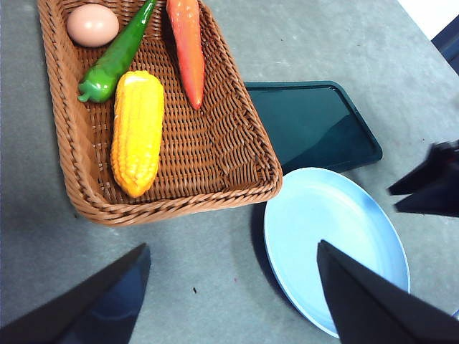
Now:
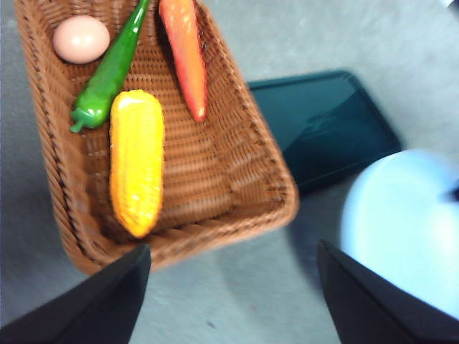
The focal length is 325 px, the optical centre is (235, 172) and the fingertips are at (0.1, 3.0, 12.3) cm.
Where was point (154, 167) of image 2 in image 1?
[154, 137]
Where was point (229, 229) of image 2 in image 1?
[222, 197]
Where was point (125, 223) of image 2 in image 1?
[124, 183]
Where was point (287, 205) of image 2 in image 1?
[274, 183]
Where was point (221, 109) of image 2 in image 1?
[218, 98]
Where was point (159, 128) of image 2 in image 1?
[161, 104]
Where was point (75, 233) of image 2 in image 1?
[79, 181]
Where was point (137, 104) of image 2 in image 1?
[142, 82]
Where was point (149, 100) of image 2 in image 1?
[153, 80]
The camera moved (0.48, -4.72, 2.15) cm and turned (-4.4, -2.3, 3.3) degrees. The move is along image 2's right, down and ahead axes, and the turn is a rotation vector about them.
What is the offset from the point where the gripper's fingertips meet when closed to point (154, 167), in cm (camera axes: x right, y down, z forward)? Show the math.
In image 1: (154, 137)
Lens distortion: small
Corrected for the turn = (154, 137) rotated by (4.4, 2.3, -3.3) degrees = (164, 116)
Shift in y = 116 − 167 = -51 px
Pixels from centre = 116 − 172 = -56 px
Depth = (focal length × move down − pixels from centre × move ahead) / shift = (325 × (-4.72) − (-56) × 2.15) / (-51) = (-1534 − (-120.4)) / (-51) = -1413.6 / (-51) = 27.7 cm
Right of the camera = (x − centre x) × depth / focal length = (154 − 235) × 27.7 / 325 = -6.9 cm
Down from the camera = (y − centre y) × depth / focal length = (167 − 172) × 27.7 / 325 = -0.4 cm
Offset = (right, down, depth) − fingertips = (-6.9, -0.4, 27.7) − (0.1, 3.0, 12.3) = (-7.0, -3.4, 15.4) cm
Between the fingers? no
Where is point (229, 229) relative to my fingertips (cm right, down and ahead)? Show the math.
In image 1: (222, 197)
Lens distortion: small
Corrected for the turn = (222, 197) rotated by (4.4, 2.3, -3.3) degrees = (236, 172)
Shift in y = 172 − 229 = -57 px
Pixels from centre = 172 − 172 = 0 px
Depth = (focal length × move down − pixels from centre × move ahead) / shift = (325 × (-4.72) − 0 × 2.15) / (-57) = (-1534 − 0) / (-57) = -1534 / (-57) = 26.9 cm
Right of the camera = (x − centre x) × depth / focal length = (229 − 235) × 26.9 / 325 = -0.5 cm
Down from the camera = (y − centre y) × depth / focal length = (229 − 172) × 26.9 / 325 = 4.7 cm
Offset = (right, down, depth) − fingertips = (-0.5, 4.7, 26.9) − (0.1, 3.0, 12.3) = (-0.6, 1.7, 14.6) cm
Between the fingers? no
